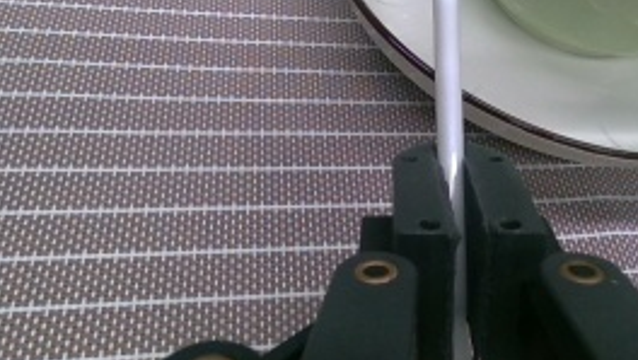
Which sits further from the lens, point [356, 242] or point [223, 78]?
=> point [223, 78]
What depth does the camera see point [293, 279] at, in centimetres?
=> 14.2
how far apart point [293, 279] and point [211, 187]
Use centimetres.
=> 3.6
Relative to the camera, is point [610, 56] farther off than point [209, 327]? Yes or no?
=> Yes.
